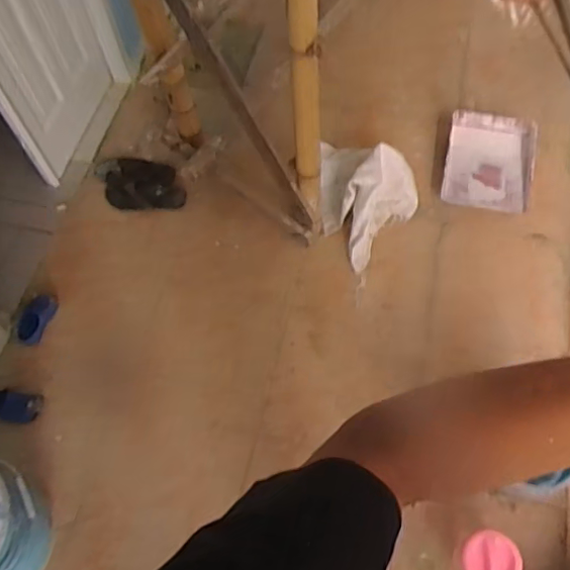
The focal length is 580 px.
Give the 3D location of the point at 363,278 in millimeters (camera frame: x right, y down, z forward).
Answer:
(243, -20, 1786)

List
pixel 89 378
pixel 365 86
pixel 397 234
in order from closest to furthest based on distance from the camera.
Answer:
pixel 89 378, pixel 397 234, pixel 365 86

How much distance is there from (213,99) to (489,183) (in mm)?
953

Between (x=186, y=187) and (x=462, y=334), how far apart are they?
1007mm

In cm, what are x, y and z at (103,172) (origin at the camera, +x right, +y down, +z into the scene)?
(-62.5, -38.8, 198.1)

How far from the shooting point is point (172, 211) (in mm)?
1916

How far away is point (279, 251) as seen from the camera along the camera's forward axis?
1.811m

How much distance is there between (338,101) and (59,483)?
1532mm

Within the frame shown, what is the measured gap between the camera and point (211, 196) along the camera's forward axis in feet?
6.196

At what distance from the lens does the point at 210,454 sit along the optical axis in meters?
1.536

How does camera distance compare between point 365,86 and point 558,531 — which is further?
point 365,86

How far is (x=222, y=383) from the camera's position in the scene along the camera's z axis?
1643mm

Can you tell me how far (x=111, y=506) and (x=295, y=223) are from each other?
947 mm

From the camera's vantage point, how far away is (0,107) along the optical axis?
5.531 feet

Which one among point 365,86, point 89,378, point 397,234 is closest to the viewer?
point 89,378

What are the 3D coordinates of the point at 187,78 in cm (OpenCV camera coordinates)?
(-30.0, -63.5, 176.9)

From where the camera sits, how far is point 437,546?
1.433 m

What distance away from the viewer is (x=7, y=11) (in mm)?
1627

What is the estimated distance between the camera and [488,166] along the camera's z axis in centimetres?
195.9

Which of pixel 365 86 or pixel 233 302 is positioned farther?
pixel 365 86

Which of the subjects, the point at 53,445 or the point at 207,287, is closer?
the point at 53,445

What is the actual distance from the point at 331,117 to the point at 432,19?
658 millimetres

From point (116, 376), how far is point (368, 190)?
93.7 cm
